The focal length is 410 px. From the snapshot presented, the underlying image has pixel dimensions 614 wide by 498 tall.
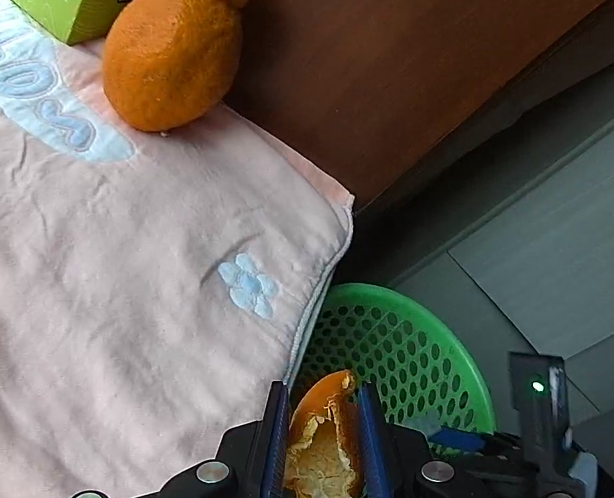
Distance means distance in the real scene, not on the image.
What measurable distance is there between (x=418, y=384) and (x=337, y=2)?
1.427 ft

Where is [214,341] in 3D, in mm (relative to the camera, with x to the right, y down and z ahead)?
(-54, 53, 229)

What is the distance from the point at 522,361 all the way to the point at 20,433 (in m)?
0.30

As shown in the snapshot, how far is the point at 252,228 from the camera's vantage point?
302 mm

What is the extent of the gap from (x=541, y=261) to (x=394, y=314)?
0.33m

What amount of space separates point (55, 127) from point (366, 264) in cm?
66.8

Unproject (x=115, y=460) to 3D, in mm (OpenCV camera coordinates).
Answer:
(-90, 96, 158)

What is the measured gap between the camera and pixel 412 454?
3.41 inches

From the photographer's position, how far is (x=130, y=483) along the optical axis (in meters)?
0.15

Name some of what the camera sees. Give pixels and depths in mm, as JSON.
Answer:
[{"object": "pink towel", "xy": [66, 239], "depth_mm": 209}, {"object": "green perforated waste basket", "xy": [408, 346], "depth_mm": 482}, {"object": "whole orange fruit", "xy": [173, 52], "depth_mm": 242}, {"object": "brown panel", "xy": [454, 5], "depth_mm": 266}]

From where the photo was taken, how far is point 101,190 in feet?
0.80

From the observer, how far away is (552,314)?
2.140 ft

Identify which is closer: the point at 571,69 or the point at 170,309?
the point at 170,309

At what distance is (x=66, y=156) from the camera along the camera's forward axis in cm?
24.0

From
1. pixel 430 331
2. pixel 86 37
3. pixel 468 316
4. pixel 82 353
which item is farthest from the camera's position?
pixel 468 316

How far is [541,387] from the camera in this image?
0.741 ft

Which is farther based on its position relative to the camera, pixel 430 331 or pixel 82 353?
pixel 430 331

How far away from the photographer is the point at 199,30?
24.4 centimetres
